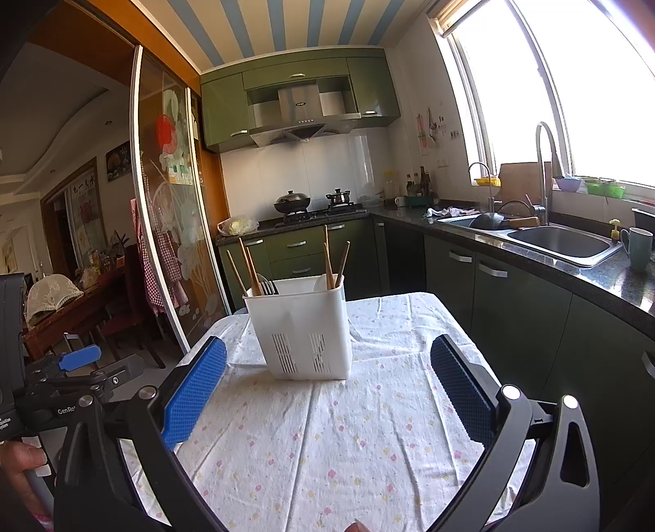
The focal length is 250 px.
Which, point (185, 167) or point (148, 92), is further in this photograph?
point (185, 167)

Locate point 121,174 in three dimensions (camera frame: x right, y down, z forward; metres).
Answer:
(-2.414, -1.140, 2.096)

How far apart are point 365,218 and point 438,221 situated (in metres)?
0.926

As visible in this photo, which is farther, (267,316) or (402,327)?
(402,327)

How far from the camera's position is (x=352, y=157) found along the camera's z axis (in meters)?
2.390

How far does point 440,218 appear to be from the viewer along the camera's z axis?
1.194 m

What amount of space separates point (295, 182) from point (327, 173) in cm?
33.8

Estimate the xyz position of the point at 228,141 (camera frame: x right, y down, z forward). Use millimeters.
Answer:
(-860, -1141, 1918)

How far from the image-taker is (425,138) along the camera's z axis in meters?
1.768

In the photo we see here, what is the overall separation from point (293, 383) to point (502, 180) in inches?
55.63

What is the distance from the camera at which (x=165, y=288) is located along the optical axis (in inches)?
43.69

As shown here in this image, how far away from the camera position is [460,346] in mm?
387

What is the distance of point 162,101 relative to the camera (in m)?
1.120

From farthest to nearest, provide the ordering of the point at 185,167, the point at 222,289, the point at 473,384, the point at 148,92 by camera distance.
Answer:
1. the point at 222,289
2. the point at 185,167
3. the point at 148,92
4. the point at 473,384

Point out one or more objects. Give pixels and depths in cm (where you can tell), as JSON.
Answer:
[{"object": "holder", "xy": [305, 332], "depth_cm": 35.3}, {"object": "cloth", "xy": [348, 441], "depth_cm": 26.0}, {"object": "mug", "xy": [638, 247]}]

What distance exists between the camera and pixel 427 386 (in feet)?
1.061

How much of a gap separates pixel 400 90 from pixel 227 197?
1.994m

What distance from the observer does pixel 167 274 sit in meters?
1.182
